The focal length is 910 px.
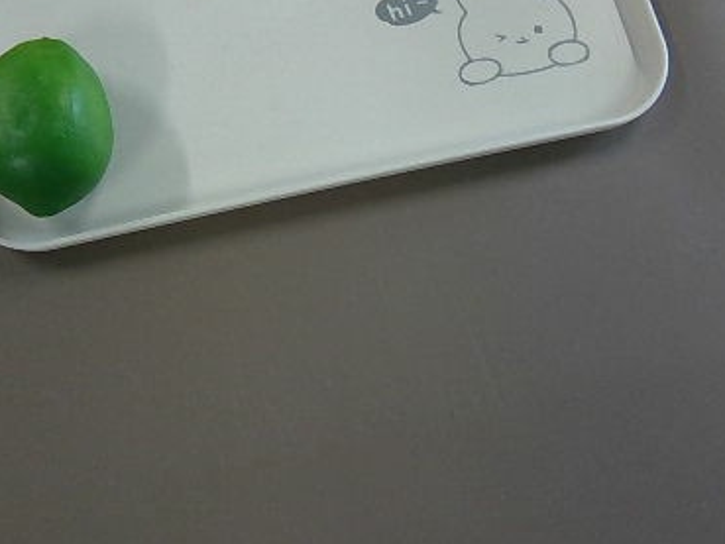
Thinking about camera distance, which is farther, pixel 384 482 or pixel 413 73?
pixel 413 73

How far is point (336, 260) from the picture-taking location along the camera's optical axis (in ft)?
1.244

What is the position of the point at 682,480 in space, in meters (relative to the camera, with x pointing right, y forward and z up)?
(0.125, 0.365, -0.081)

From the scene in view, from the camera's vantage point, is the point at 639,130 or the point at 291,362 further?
the point at 639,130

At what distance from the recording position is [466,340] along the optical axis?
374mm

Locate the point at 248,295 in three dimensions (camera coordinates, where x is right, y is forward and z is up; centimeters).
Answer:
(-4.7, 37.4, -1.0)

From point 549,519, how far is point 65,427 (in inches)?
7.49

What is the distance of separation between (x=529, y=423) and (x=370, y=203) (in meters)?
0.110

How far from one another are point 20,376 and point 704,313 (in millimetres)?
277

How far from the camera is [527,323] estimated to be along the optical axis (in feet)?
1.236

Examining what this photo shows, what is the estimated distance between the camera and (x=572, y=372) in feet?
1.224

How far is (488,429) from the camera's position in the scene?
366 mm

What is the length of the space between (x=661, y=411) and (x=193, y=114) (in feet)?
0.750

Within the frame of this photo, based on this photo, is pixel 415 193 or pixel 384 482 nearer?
pixel 384 482

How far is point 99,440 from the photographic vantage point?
0.359 meters

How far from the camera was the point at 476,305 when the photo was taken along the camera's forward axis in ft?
1.238

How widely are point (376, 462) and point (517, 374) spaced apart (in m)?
0.067

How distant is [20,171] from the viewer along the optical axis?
0.343 metres

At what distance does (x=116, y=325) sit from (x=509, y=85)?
19.6 cm

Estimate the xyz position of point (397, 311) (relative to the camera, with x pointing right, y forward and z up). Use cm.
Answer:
(1.4, 37.6, -1.6)

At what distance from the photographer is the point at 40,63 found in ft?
1.132
